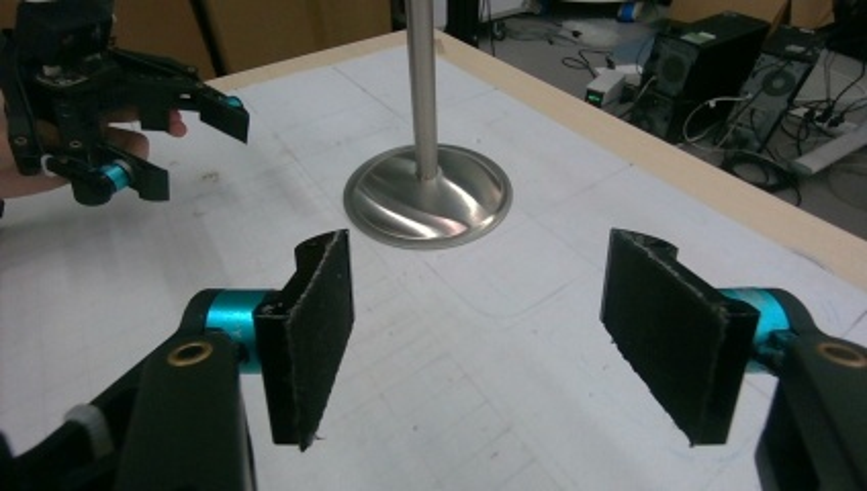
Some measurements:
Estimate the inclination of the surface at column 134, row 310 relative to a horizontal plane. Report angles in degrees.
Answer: 0°
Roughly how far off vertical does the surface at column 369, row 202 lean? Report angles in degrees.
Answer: 83°
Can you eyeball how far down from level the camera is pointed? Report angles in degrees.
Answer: 45°
